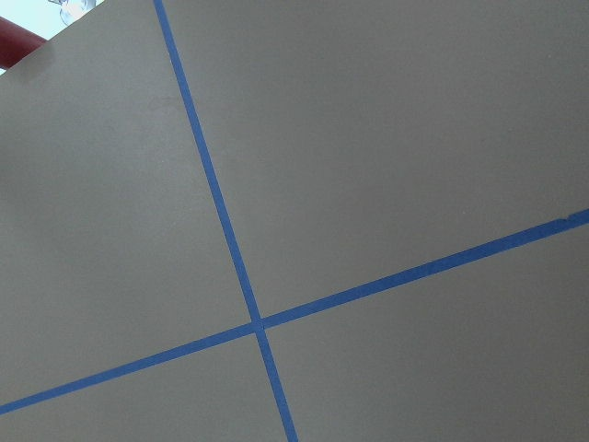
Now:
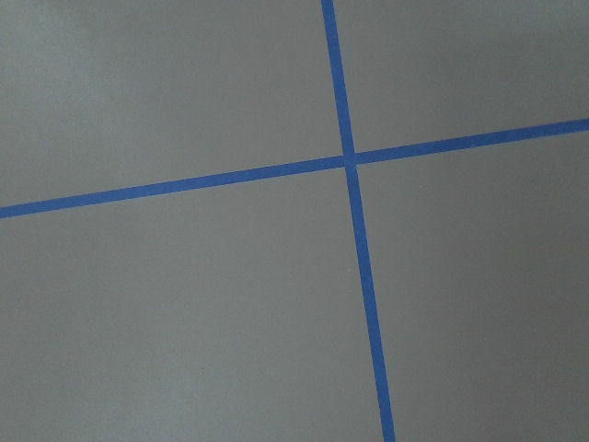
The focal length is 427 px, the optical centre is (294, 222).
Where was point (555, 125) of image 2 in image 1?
[438, 261]
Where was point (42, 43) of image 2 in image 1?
[29, 266]
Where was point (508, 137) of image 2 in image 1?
[394, 281]
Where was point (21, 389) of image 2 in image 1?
out of view
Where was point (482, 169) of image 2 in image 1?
[376, 317]
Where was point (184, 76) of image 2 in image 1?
[122, 274]
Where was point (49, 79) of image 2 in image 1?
[36, 293]
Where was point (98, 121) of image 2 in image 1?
[71, 320]
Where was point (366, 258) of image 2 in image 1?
[289, 417]
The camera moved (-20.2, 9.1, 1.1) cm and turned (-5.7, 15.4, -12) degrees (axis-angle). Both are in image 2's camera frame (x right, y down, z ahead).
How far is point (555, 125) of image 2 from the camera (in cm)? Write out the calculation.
Same point in image 1: (438, 261)
Lens distortion: small
Corrected for the turn = (438, 261) rotated by (5.7, -15.4, 12) degrees = (312, 233)
Parallax in x = 312 - 555 = -243 px
Pixels from centre = 312 - 294 = 18 px
Depth = (focal length × move right - pixels from centre × move ahead) / parallax = (427 × (-20.2) - 18 × 1.1) / (-243) = (-8625.4 - 19.8) / (-243) = -8645.2 / (-243) = 35.6 cm
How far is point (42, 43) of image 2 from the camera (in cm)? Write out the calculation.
Same point in image 1: (29, 266)
Lens distortion: small
Corrected for the turn = (29, 266) rotated by (5.7, -15.4, 12) degrees = (-167, 145)
Parallax in x = -167 - 42 = -209 px
Pixels from centre = -167 - 294 = -461 px
Depth = (focal length × move right - pixels from centre × move ahead) / parallax = (427 × (-20.2) - (-461) × 1.1) / (-209) = (-8625.4 - (-507.1)) / (-209) = -8118.3 / (-209) = 38.8 cm
